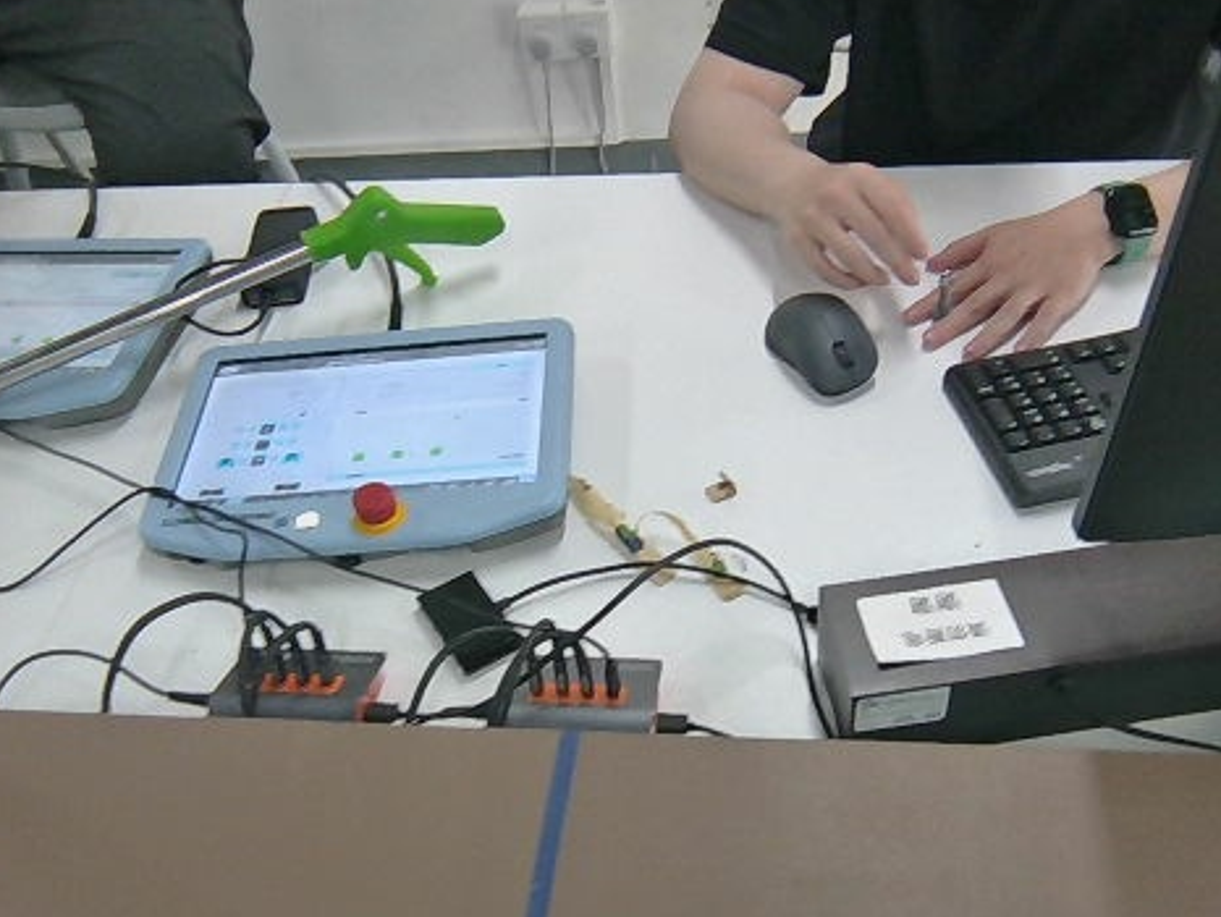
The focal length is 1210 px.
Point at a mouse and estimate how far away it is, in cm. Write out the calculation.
Location: (818, 347)
Edge pixels: (783, 302), (868, 387)
Apparent size = √((868 − 783)² + (387 − 302)²) = 120 px
Real size ≈ 9.4 cm
Distance = focal length × real size ÷ apparent size = 1210 × 9.4 ÷ 120 = 94.8 cm
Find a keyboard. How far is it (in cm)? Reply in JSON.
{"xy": [1059, 410], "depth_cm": 83.8}
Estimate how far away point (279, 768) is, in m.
0.597
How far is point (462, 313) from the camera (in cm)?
100.3
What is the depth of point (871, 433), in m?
0.864
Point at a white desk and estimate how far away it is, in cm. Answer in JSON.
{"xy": [669, 289], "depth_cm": 100.0}
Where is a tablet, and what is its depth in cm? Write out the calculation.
Location: (365, 430)
Edge pixels: (158, 466), (572, 428)
Apparent size = √((572 − 158)² + (466 − 428)²) = 416 px
Real size ≈ 29.9 cm
Distance = focal length × real size ÷ apparent size = 1210 × 29.9 ÷ 416 = 87.0 cm
